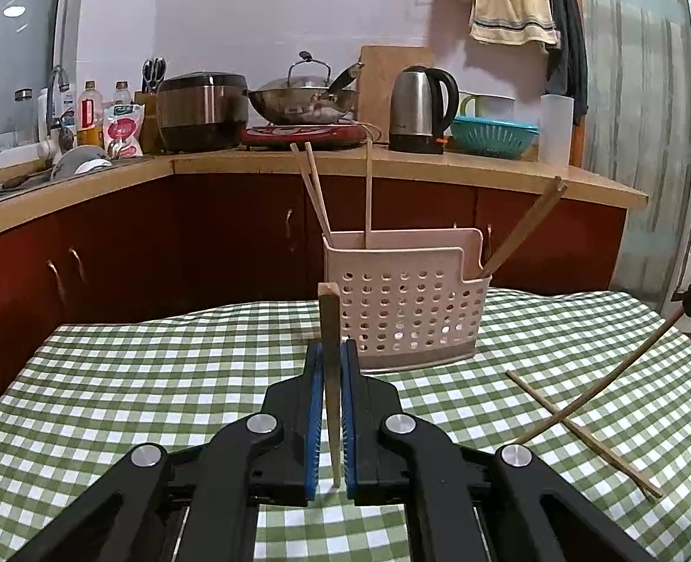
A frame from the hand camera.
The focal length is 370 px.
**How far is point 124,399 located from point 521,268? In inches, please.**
About 29 inches

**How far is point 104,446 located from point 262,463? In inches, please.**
About 12 inches

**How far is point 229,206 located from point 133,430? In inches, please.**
About 25 inches

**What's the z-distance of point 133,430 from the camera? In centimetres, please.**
About 29 centimetres

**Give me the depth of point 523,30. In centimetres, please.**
About 87 centimetres

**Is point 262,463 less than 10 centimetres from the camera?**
Yep

